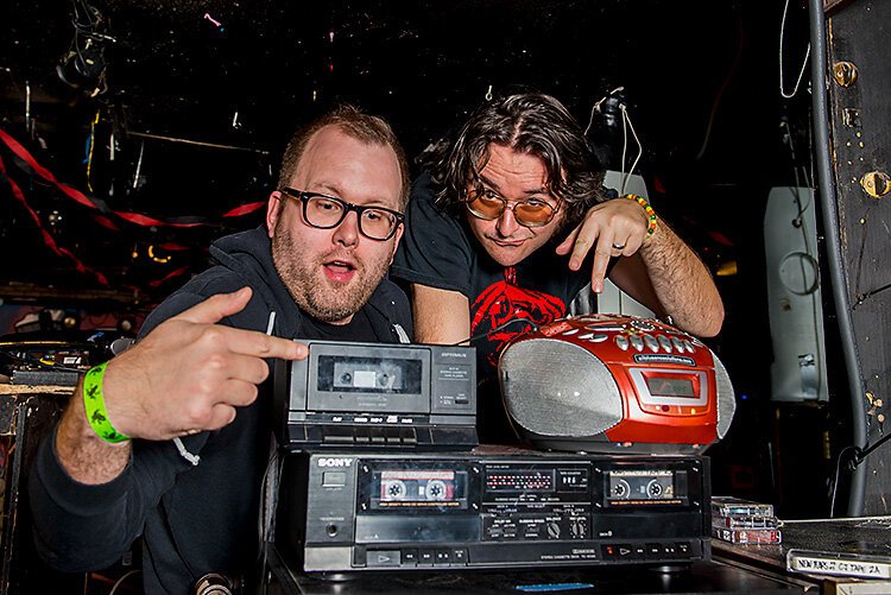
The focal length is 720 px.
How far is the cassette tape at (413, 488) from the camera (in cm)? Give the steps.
Edge pixels: (370, 498), (466, 498)
Physical size ≈ 10.2 cm
Apparent size = 466 − 370 = 96 px
Distance from the camera = focal length × physical size ÷ apparent size = 720 × 10.2 ÷ 96 = 76.5 cm
